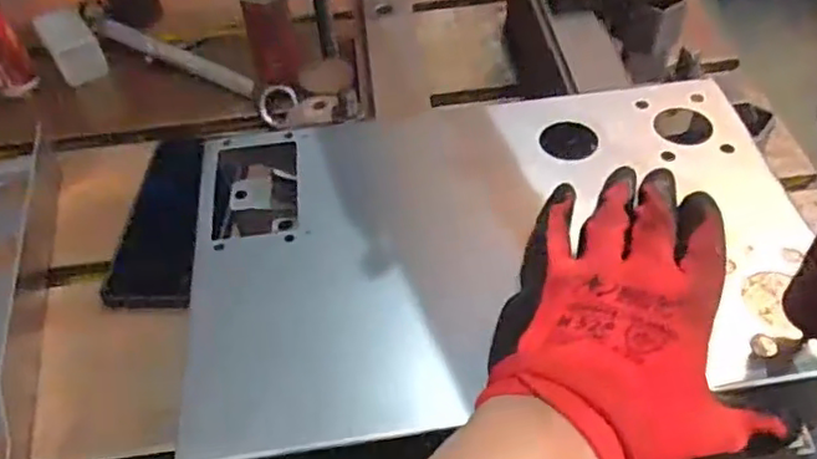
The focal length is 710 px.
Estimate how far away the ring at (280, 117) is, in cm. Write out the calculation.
Endpoints: (277, 84), (277, 129)
Real size ≈ 3.9 cm
Apparent size = 129 - 84 = 45 px
Distance from the camera = focal length * real size / apparent size = 710 * 3.9 / 45 = 61.5 cm
